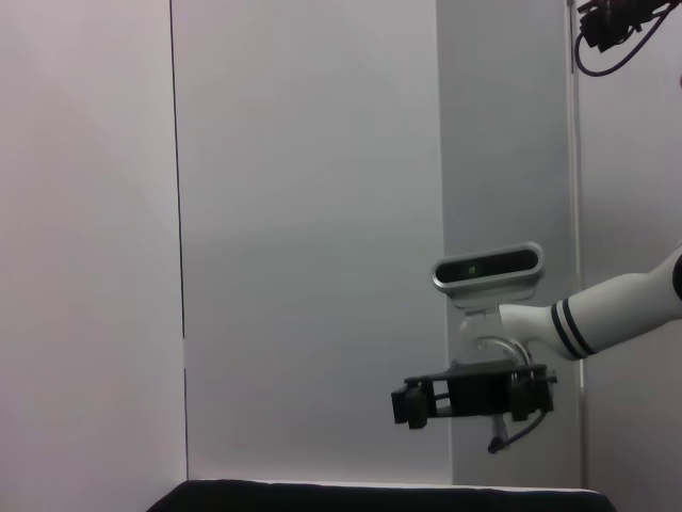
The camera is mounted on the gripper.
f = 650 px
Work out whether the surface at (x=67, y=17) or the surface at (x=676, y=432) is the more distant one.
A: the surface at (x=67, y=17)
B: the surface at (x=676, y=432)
B
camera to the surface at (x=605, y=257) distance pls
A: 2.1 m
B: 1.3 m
B
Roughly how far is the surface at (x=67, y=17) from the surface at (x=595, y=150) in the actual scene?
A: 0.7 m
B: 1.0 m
B
